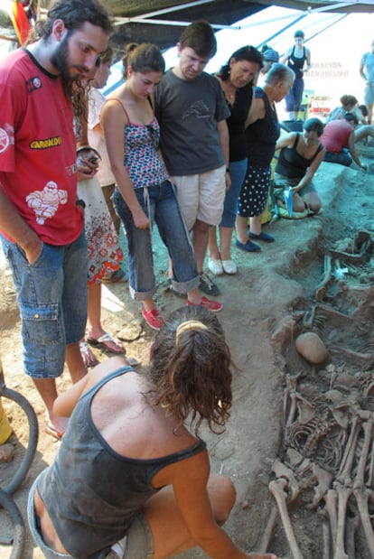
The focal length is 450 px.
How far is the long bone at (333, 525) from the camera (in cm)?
233.4
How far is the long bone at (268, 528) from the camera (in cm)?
222.1
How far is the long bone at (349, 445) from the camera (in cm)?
261.1
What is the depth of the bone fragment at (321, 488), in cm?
247.7
